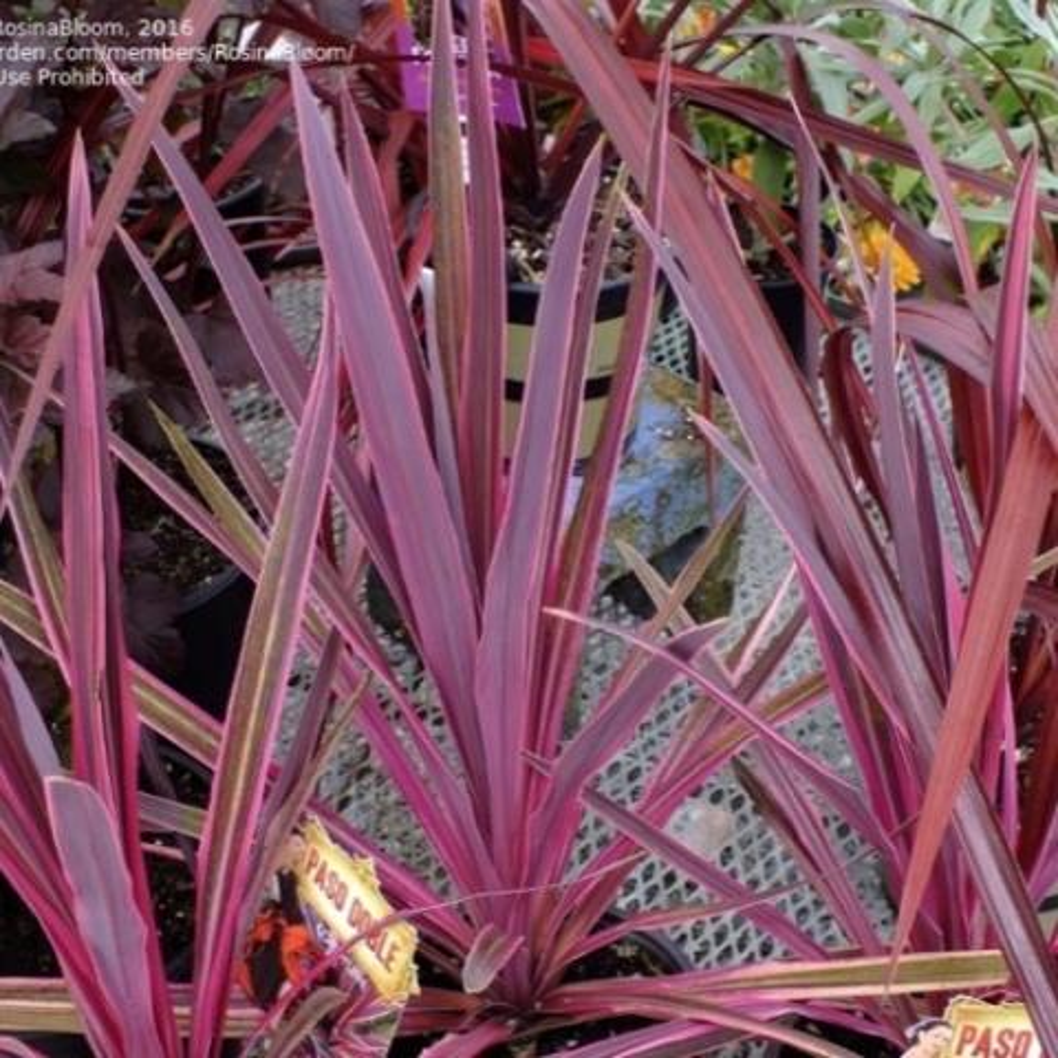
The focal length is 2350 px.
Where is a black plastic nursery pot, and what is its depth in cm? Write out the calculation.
Location: (195, 589)
Edge pixels: (164, 455), (219, 715)
Size in pixels = √((219 - 164)² + (715 - 455)²) = 266 px
Real size ≈ 14.6 cm
Depth = focal length · real size / size in pixels = 2350 · 14.6 / 266 = 129.0 cm
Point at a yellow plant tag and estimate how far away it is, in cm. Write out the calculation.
Location: (355, 911)
Edge pixels: (300, 832), (411, 995)
Size in pixels = √((411 - 300)² + (995 - 832)²) = 197 px
Real size ≈ 7.5 cm
Depth = focal length · real size / size in pixels = 2350 · 7.5 / 197 = 89.5 cm
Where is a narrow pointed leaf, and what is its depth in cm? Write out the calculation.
Location: (258, 710)
Edge pixels: (192, 1048), (325, 347)
Size in pixels = √((325 - 192)² + (1048 - 347)²) = 714 px
Real size ≈ 26.2 cm
Depth = focal length · real size / size in pixels = 2350 · 26.2 / 714 = 86.2 cm
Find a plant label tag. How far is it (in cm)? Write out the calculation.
Location: (331, 946)
Edge pixels: (294, 836), (366, 1056)
Size in pixels = √((366 - 294)² + (1056 - 836)²) = 231 px
Real size ≈ 8.9 cm
Depth = focal length · real size / size in pixels = 2350 · 8.9 / 231 = 90.5 cm
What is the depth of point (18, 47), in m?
1.05
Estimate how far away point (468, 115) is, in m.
0.92
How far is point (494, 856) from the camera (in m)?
0.94
